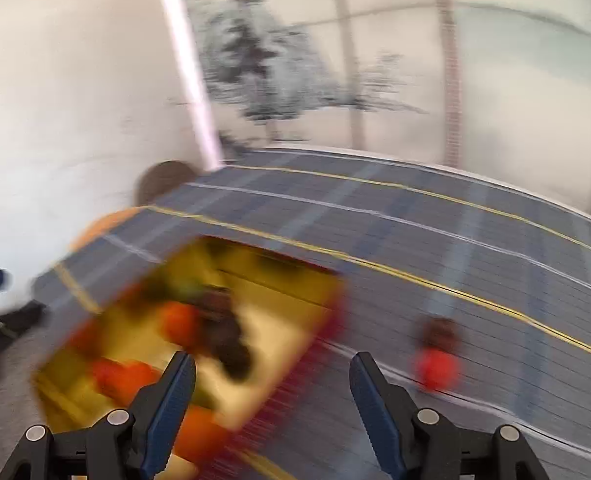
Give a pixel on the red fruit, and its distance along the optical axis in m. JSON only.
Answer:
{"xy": [436, 370], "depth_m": 0.173}

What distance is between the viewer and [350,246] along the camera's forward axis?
346mm

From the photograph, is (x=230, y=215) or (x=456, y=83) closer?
(x=230, y=215)

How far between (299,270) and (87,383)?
228mm

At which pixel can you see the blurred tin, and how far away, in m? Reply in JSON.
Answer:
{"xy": [323, 319], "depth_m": 0.196}

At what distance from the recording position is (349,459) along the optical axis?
0.150 m

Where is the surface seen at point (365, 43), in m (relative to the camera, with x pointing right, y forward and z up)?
(0.266, 0.924, 0.729)

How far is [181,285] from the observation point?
26.9 centimetres

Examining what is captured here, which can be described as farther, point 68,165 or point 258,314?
point 68,165

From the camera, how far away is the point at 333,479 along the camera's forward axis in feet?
0.456

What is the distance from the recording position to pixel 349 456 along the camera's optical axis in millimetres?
151

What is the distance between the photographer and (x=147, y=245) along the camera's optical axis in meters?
0.418

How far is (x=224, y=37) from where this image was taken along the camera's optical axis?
1.291 metres

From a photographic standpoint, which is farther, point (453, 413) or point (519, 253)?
point (519, 253)

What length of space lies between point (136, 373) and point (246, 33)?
152.1cm

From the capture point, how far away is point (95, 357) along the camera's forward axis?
0.724 feet

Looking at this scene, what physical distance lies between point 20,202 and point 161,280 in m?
1.498

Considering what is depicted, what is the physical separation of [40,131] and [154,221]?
1288 millimetres

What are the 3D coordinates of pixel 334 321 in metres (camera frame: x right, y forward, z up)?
(0.030, 0.219, -0.060)
